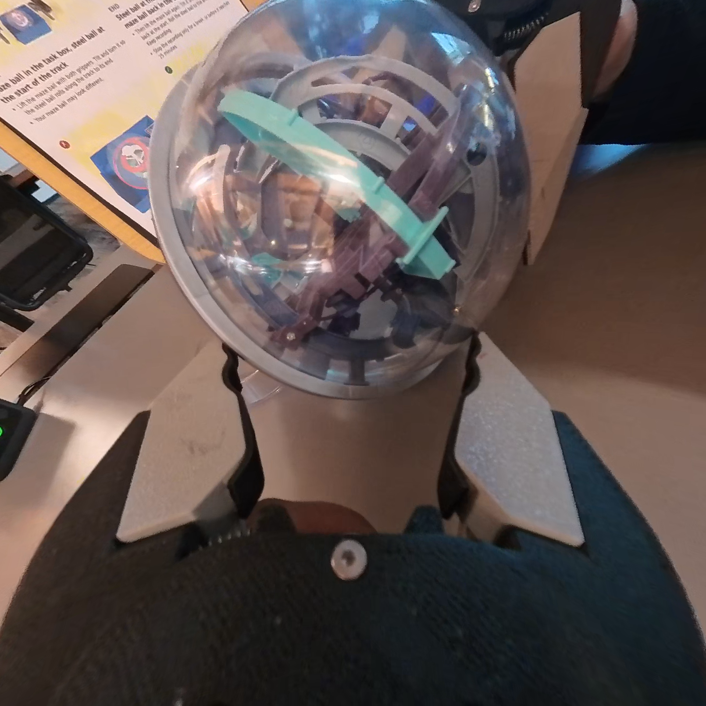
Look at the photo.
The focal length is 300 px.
1. Point <127, 441> — depth?
A. 75mm B. 40mm
A
2. Point <643, 136> — depth?
A. 227mm B. 450mm C. 57mm D. 114mm
A
3. Point <548, 186> — depth?
A. 134mm B. 241mm C. 435mm
A
4. Point <201, 398> — depth?
A. 342mm B. 174mm C. 674mm D. 88mm
D
5. Point <136, 137> — depth?
A. 285mm B. 195mm C. 90mm D. 133mm
A
6. Point <520, 291> — depth?
A. 107mm B. 55mm C. 207mm
C
7. If I'm looking through this camera, how far away is point <399, 6>?
A. 88mm B. 168mm
A
8. From point <201, 398>, how far is point <643, 136>?
A. 205mm B. 351mm
B
